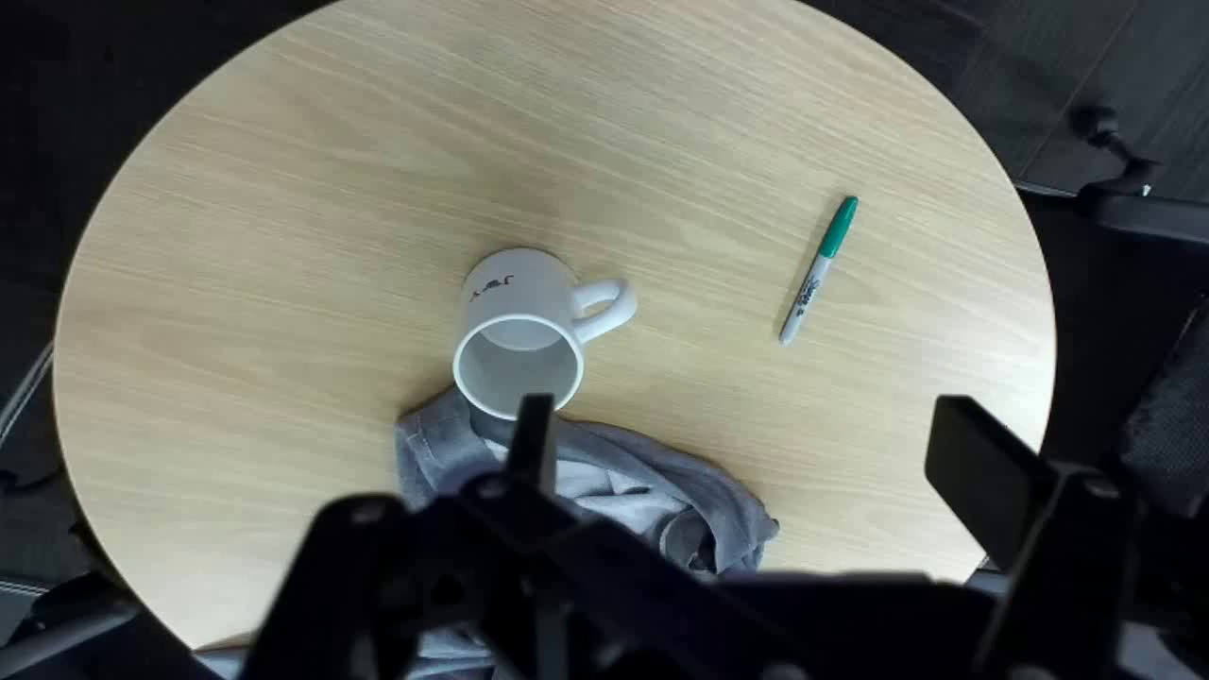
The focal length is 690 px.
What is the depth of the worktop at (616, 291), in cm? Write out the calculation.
Actual size ≈ 81.2 cm
Edge pixels: (56, 341), (1040, 254)
Size in the image = sqrt((1040 - 56)^2 + (341 - 254)^2) = 988 px
Depth = focal length * actual size / size in the image = 690 * 81.2 / 988 = 56.7 cm
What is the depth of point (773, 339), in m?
0.603
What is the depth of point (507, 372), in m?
0.540
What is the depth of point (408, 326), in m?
0.572
